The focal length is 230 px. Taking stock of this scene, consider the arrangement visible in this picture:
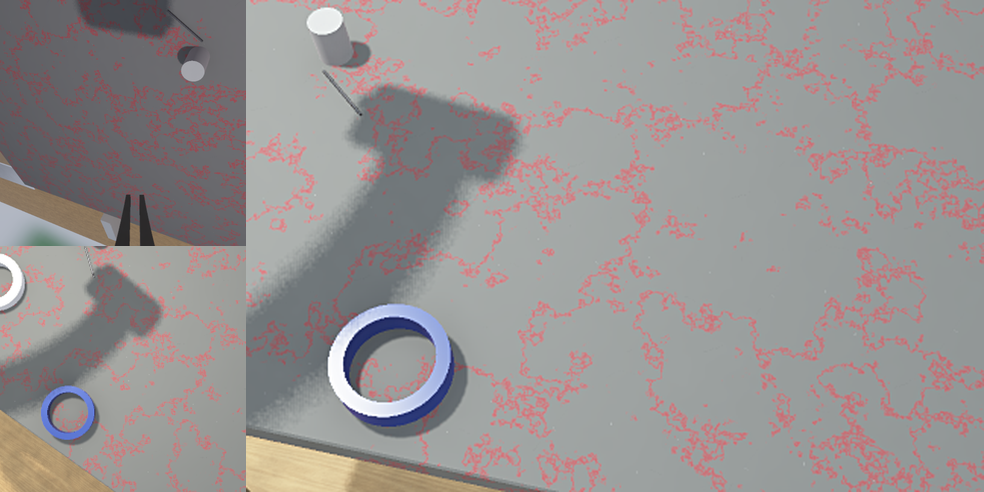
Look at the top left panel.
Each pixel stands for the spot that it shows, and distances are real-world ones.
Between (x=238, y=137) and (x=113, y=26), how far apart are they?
0.309 meters

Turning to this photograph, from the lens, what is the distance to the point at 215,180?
551 millimetres

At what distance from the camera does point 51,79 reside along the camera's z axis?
55.4 cm

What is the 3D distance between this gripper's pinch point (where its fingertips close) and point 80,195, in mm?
866

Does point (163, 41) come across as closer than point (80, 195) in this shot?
Yes

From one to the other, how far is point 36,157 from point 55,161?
9.6 cm

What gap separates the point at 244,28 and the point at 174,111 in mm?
195

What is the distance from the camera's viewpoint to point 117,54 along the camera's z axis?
0.430m

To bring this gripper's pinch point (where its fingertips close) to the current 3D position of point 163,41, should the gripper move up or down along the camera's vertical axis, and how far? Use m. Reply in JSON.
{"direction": "up", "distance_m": 0.182}

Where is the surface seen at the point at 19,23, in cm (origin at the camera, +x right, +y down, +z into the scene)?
(-20.9, -20.0, 48.1)

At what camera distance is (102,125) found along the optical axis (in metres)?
0.591

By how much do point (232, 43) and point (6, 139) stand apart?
82.9cm

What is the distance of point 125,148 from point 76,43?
291 millimetres

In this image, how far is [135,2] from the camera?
35.4cm

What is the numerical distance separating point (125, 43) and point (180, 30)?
0.329ft

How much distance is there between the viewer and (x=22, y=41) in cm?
51.2

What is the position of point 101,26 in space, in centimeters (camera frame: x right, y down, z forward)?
(-3.6, -16.7, 40.4)

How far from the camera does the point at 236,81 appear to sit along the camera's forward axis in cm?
36.7

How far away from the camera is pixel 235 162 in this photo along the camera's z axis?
48.6 centimetres

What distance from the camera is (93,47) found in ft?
1.453

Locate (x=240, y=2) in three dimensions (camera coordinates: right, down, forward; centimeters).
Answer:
(15.2, -15.7, 29.5)
